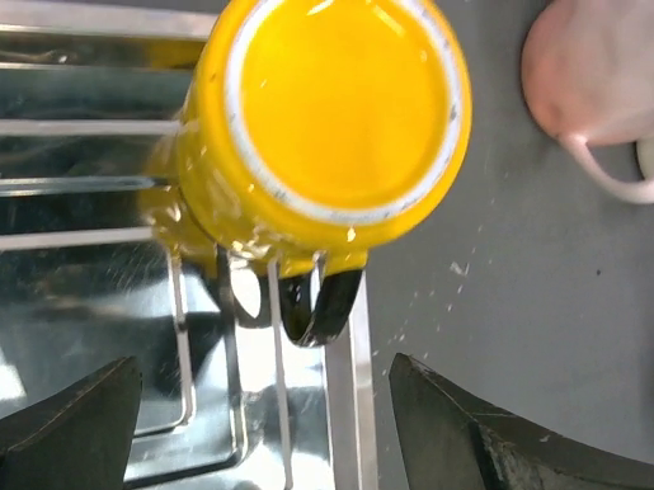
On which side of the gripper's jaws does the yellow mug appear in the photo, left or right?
Right
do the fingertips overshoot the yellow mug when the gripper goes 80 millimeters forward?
Yes
